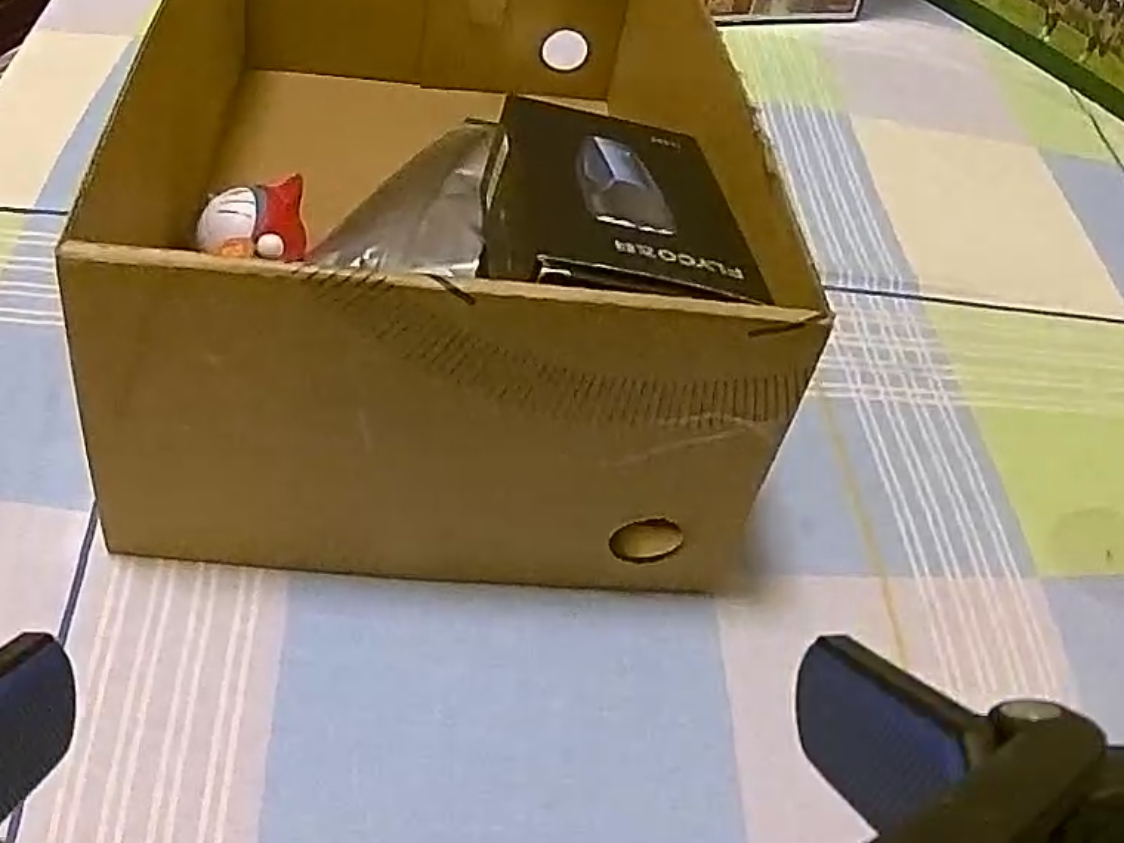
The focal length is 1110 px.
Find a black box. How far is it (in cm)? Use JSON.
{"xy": [595, 197], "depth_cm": 35.8}
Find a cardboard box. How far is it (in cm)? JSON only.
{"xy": [265, 410], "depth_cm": 31.1}
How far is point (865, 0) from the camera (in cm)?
78.2
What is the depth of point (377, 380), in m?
0.303
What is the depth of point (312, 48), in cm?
58.8
